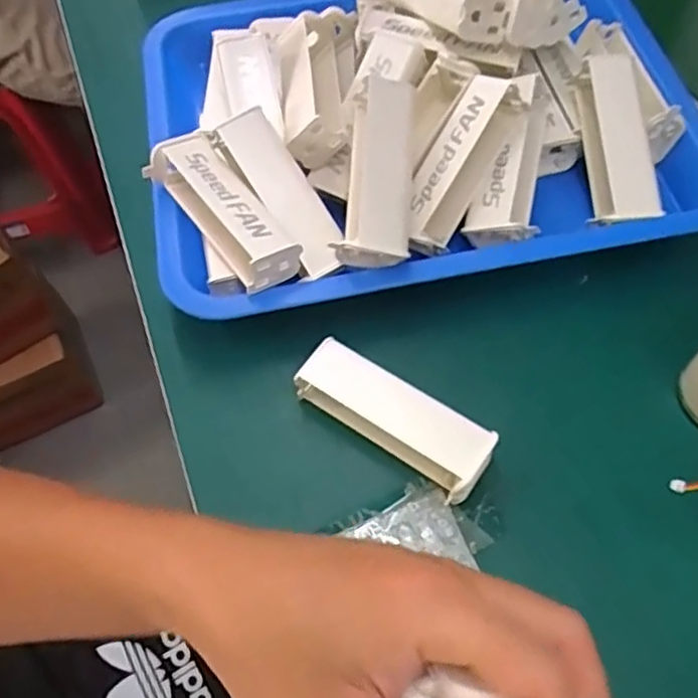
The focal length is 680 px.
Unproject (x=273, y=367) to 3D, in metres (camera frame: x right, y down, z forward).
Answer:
(-0.043, 0.010, 0.381)

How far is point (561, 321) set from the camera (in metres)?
0.374

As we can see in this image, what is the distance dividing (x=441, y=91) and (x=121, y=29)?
337 millimetres

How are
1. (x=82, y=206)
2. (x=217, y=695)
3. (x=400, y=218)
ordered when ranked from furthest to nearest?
(x=82, y=206)
(x=217, y=695)
(x=400, y=218)

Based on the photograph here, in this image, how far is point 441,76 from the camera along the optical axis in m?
0.405

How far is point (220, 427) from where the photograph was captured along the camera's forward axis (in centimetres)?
38.7

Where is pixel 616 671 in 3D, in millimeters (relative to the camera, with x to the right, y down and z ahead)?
(136, 164, 344)

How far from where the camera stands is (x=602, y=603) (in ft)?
1.179

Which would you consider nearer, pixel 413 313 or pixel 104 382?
pixel 413 313

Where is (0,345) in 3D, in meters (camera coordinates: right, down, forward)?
(-0.520, -0.005, 1.011)

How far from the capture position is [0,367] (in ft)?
3.376

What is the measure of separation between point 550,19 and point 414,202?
5.87 inches

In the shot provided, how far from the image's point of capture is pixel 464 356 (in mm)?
389

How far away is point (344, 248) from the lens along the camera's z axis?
36.6 cm

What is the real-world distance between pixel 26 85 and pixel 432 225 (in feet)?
2.721

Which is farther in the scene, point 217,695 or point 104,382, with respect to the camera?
point 104,382

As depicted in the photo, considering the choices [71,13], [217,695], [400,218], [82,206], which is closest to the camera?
[400,218]

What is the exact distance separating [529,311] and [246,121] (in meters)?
0.192

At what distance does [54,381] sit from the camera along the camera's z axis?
108.8 centimetres

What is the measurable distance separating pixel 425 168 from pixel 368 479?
0.178 metres

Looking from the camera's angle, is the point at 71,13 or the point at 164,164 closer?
the point at 164,164

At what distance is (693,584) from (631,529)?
0.126 ft

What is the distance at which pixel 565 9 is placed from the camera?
0.416 m
